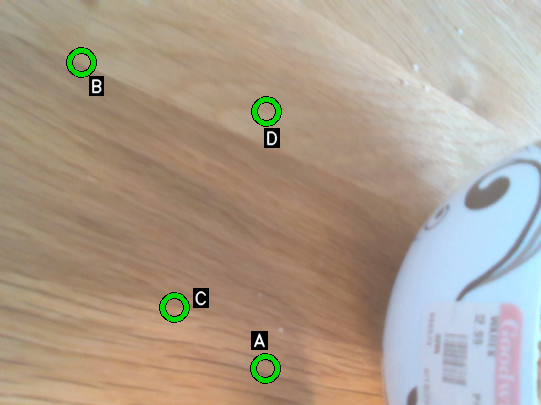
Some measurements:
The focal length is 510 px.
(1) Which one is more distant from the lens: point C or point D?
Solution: My answer is point D.
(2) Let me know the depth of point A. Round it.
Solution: It's roughly 14 centimetres from the lens.
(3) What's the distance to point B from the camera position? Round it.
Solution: Roughly 12 centimetres.
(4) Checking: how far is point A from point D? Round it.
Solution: ~7 centimetres
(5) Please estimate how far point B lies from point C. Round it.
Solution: About 6 centimetres apart.
